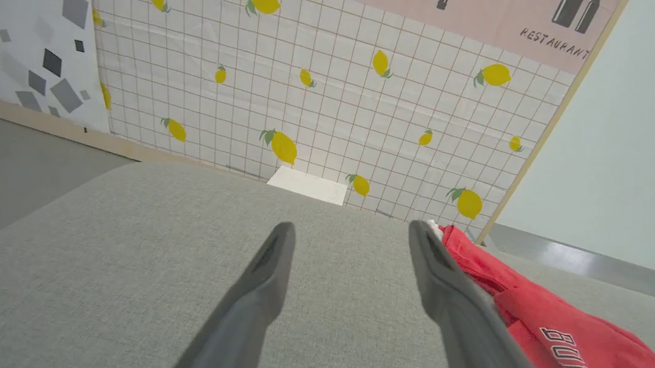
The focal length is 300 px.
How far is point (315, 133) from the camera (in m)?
0.88
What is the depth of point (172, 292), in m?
0.24
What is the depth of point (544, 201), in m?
1.07
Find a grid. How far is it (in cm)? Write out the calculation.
Location: (355, 120)
Endpoints: (96, 28), (527, 154)
Size in pixels = sqrt((527 - 96)**2 + (154 - 28)**2) = 449 px
Physical size ~ 123.8 cm
Distance from the camera = focal length * physical size / size in pixels = 300 * 123.8 / 449 = 82.7 cm
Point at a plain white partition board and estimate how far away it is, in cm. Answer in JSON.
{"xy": [622, 195], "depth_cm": 102.1}
